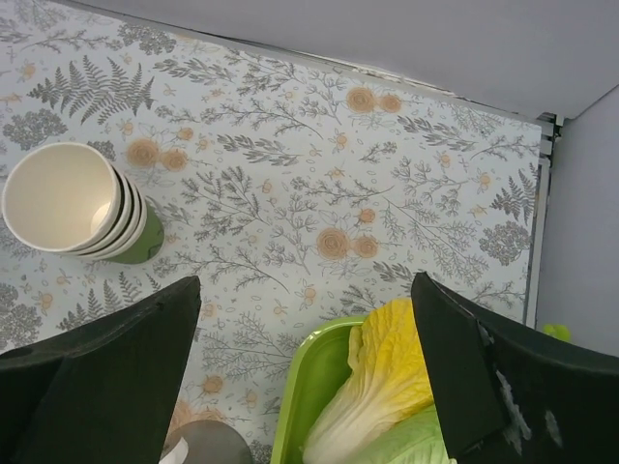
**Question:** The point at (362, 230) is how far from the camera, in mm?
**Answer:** Around 469 millimetres

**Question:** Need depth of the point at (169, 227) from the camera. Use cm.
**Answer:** Around 45.3 centimetres

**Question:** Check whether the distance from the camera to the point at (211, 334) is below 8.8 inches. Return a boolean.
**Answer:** False

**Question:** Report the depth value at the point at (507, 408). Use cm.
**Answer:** Around 7.9 centimetres

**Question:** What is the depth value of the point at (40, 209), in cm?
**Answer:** Around 31.5 centimetres

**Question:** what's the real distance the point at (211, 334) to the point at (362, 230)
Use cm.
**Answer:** Around 21.6 centimetres

